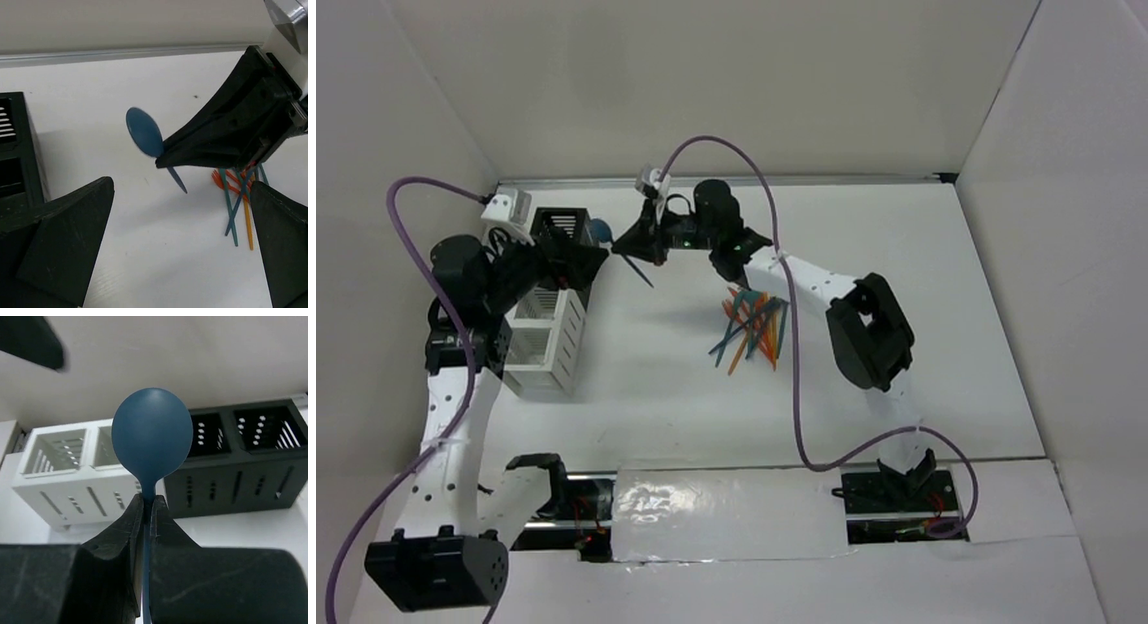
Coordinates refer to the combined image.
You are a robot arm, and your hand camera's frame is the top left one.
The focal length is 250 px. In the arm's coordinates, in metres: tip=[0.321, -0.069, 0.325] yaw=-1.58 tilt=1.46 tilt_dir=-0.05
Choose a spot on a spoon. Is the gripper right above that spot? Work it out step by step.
Spoon: pixel (144, 131)
Where the gripper would land: (127, 267)
Gap right in the image ≈ -0.023 m (measured in the arm's xy plane; from this camera angle, the point appears right of the landing spot)
Gap up in the image ≈ 0.055 m
Image right, in the arm's axes = (cos(yaw), sin(yaw)) = (cos(-1.58), sin(-1.58)) = (-0.009, -1.000)
Image up, in the arm's axes = (-sin(yaw), cos(yaw)) = (1.000, -0.009)
Move = gap right × image right + gap up × image up = -0.023 × (-0.009, -1.000) + 0.055 × (1.000, -0.009) = (0.055, 0.023) m
Target = tip + move = (0.321, -0.069) + (0.055, 0.023) = (0.376, -0.046) m
Distance to move = √(0.055² + 0.023²) = 0.060 m
Lined up (within 0.02 m)? 0.060 ≥ 0.02, so no
